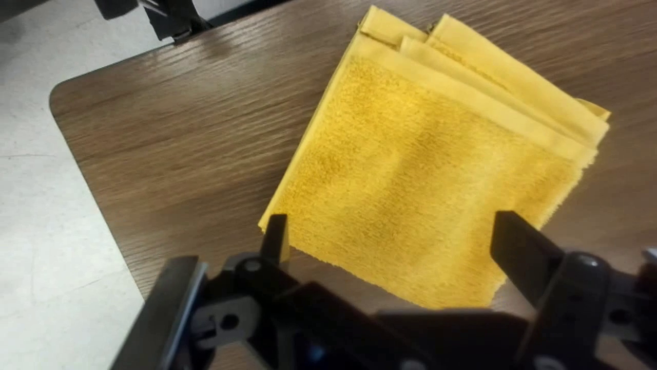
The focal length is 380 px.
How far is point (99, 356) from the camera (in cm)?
119.3
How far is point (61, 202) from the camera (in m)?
1.062
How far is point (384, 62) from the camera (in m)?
0.257
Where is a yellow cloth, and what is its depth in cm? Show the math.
Position in the image: (432, 150)
Endpoints: (316, 111), (542, 224)
Apparent size = √((542 − 316)² + (224 − 111)²) = 253 px
Real size ≈ 19.3 cm
Distance from the camera = focal length × real size / apparent size = 380 × 19.3 / 253 = 29.0 cm
